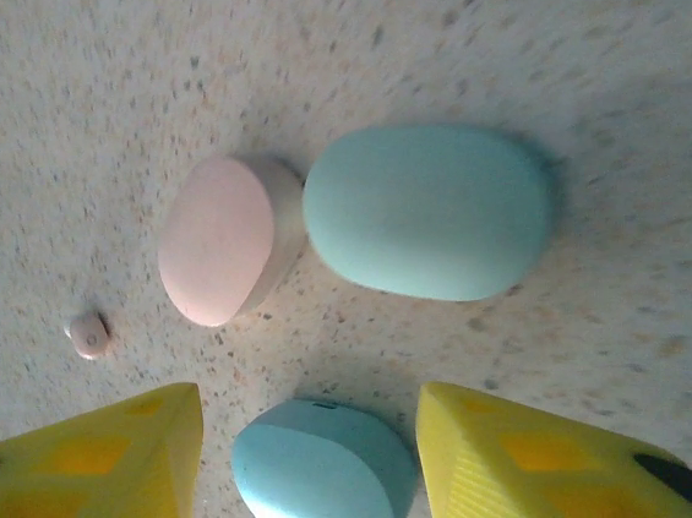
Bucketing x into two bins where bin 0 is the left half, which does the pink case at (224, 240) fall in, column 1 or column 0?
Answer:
column 0
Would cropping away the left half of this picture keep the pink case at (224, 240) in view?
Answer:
no
